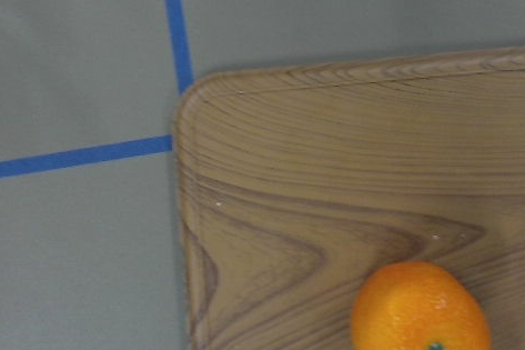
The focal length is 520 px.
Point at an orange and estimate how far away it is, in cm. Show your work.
Position in the image: (416, 320)
Opposite edges: (351, 317), (484, 317)
Size in pixels = 484 - 351 = 133 px
Real size ≈ 7.0 cm
Distance from the camera = focal length × real size / size in pixels = 520 × 7.0 / 133 = 27.4 cm
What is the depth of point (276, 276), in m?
0.312
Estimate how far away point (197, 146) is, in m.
0.310
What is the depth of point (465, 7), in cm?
32.2
